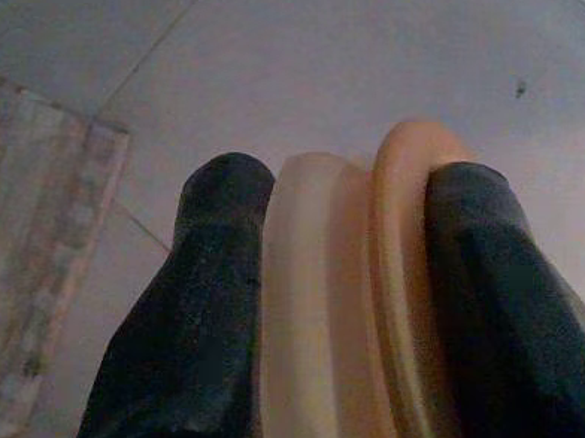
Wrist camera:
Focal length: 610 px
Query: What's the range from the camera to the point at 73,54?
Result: It's roughly 67.6 cm from the lens.
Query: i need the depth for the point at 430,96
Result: I'd estimate 63.9 cm.
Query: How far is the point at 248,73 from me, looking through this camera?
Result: Maybe 66.1 cm.
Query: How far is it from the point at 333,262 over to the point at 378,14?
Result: Approximately 60.5 cm.
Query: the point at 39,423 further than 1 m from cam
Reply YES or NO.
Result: NO
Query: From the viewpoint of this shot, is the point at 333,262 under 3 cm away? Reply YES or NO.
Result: NO
